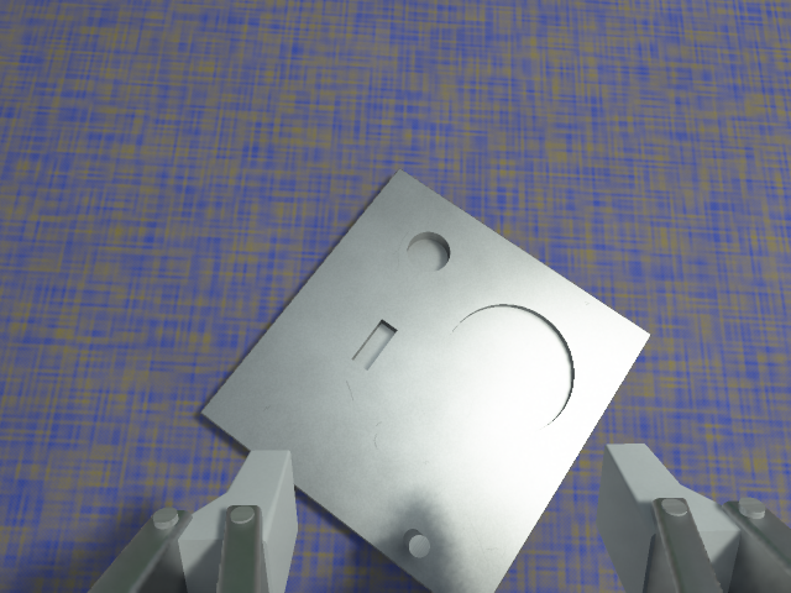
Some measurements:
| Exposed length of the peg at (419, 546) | 1.2 in |
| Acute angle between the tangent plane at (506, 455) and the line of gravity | 90 deg |
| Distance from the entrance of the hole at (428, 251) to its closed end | 0.3 in |
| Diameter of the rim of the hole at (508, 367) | 2.1 in |
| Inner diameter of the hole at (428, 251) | 0.7 in |
